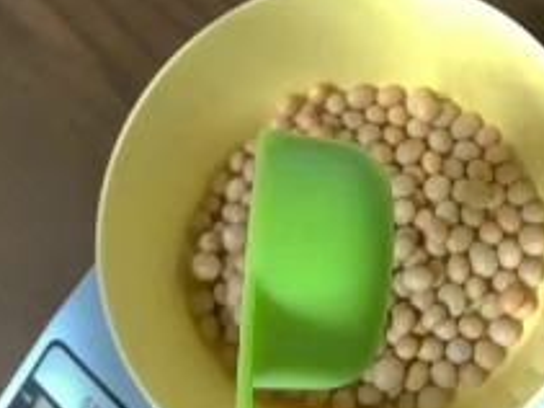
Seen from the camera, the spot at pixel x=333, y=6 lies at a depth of 211 mm.
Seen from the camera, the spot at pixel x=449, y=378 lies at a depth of 210 mm.
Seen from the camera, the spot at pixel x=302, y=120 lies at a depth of 236 mm.
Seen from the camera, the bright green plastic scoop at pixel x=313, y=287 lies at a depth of 118 mm.
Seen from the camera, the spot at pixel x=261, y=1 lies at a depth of 208 mm.
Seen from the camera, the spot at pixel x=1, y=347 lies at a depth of 311 mm.
